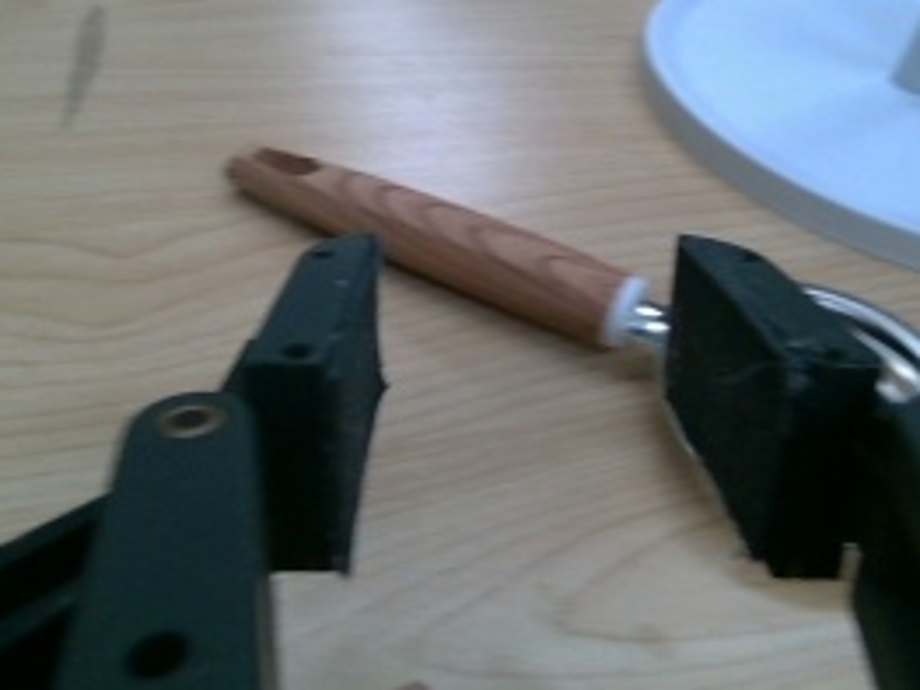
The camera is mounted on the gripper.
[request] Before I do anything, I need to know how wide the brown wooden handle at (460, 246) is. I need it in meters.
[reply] 0.020 m.
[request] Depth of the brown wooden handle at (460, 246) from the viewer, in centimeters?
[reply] 19.0 cm.
